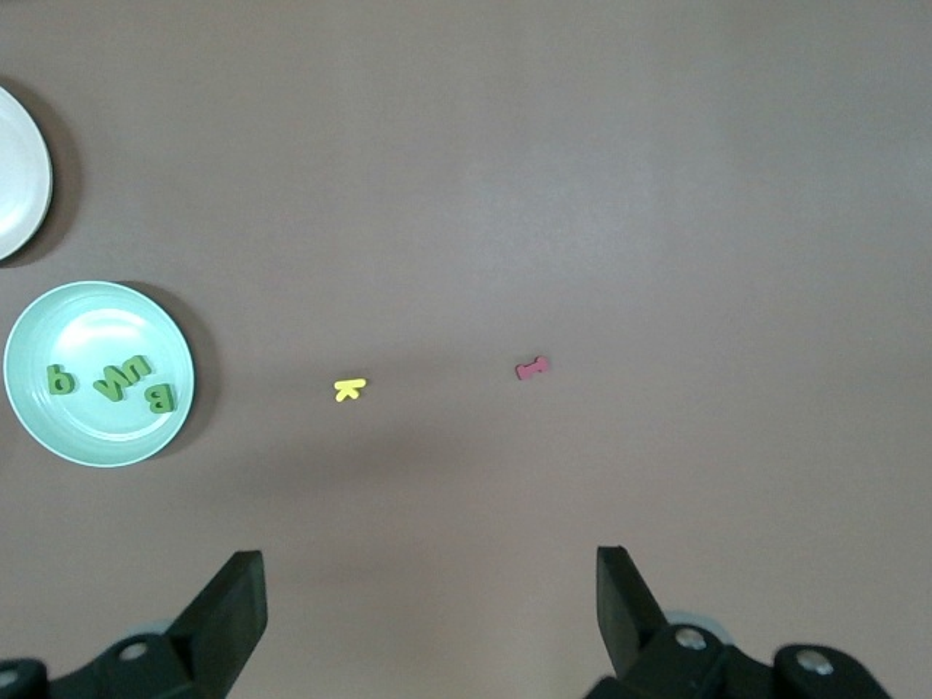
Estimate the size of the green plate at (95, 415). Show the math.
True size ≈ 19.7 cm
Edge pixels: (30, 305), (167, 442)
Size in the image = sqrt((167 - 30)^2 + (442 - 305)^2) = 194 px
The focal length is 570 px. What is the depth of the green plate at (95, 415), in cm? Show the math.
Depth = focal length * true size / size in the image = 570 * 19.7 / 194 = 57.9 cm
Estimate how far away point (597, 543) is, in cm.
63.6
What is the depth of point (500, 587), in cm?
64.3
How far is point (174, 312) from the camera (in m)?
0.601
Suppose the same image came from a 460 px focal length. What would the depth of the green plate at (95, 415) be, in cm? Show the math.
Depth = focal length * true size / size in the image = 460 * 19.7 / 194 = 46.7 cm
